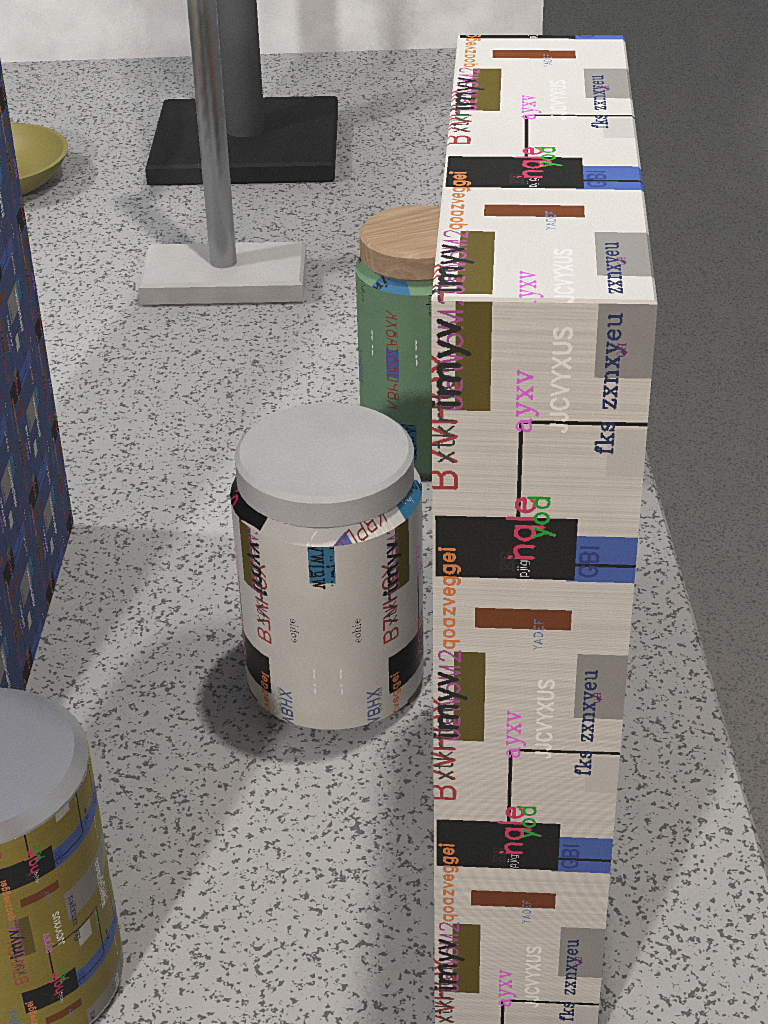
(1) Looking at this photo, is the box at (x=534, y=516) farther from the camera than the surface at (x=477, y=25)? True or false?
Solution: False
(2) From this vantage point, how far off is the jar at (x=329, y=564)?
Solution: 65.0 centimeters
(3) How far away does the surface at (x=409, y=692) sit from the point where this was shot?
Solution: 71.1 centimeters
(4) Between the box at (x=534, y=516) and the surface at (x=459, y=783), how far is it?
Solution: 10.2 centimeters
